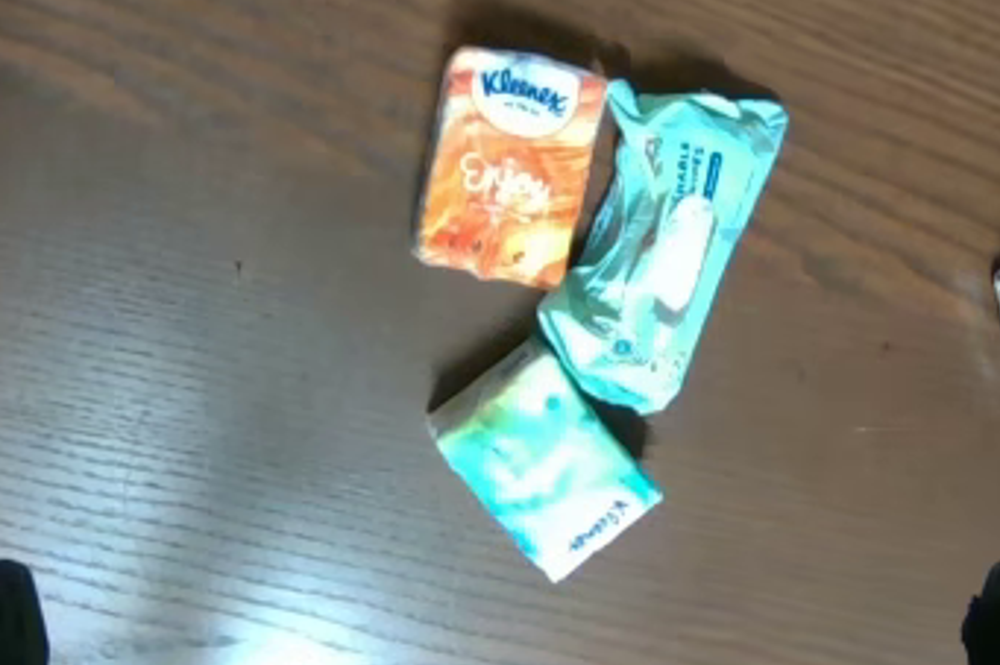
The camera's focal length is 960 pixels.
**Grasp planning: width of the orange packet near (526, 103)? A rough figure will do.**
5 cm

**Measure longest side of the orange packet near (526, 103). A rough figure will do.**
7 cm, roughly.

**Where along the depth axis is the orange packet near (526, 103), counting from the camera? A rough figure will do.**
Close to 31 cm.

